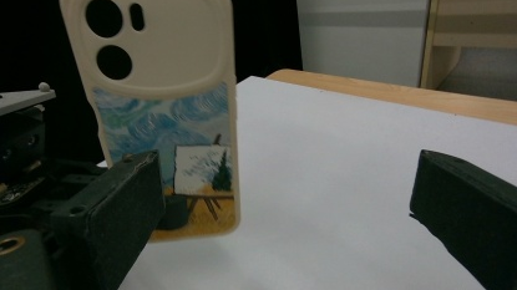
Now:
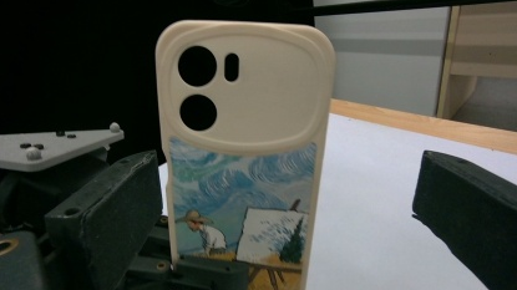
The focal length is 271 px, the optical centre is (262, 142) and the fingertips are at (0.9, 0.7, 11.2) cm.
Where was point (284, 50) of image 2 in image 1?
out of view
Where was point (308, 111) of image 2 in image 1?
[214, 54]
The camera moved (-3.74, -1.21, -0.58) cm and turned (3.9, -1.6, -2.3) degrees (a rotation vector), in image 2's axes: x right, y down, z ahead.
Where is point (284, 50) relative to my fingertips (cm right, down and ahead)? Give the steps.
Same point in image 1: out of view, so can't triangulate
Depth: about 11.6 cm
Right of the camera = (x - centre x) * depth / focal length = (284 - 262) * 11.6 / 271 = 0.9 cm
Down from the camera = (y - centre y) * depth / focal length = (50 - 142) * 11.6 / 271 = -3.9 cm
Offset = (right, down, depth) - fingertips = (0.9, -3.9, 11.6) - (0.9, 0.7, 11.2) = (0.0, -4.6, 0.4) cm
Between the fingers? no
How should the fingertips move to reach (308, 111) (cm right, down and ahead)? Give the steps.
Same point in image 1: (214, 54)
Lens distortion: small
Corrected for the turn = (214, 54) rotated by (-3.9, 1.6, 2.3) degrees = (226, 73)
Parallax in x = 226 - 308 = -82 px
Pixels from centre = 226 - 262 = -36 px
Depth = (focal length * move right - pixels from centre * move ahead) / parallax = (271 * (-3.74) - (-36) * (-0.58)) / (-82) = (-1013.54 - 20.88) / (-82) = -1034.42 / (-82) = 12.6 cm
Right of the camera = (x - centre x) * depth / focal length = (308 - 262) * 12.6 / 271 = 2.1 cm
Down from the camera = (y - centre y) * depth / focal length = (111 - 142) * 12.6 / 271 = -1.4 cm
Offset = (right, down, depth) - fingertips = (2.1, -1.4, 12.6) - (0.9, 0.7, 11.2) = (1.2, -2.1, 1.4) cm
Between the fingers? no
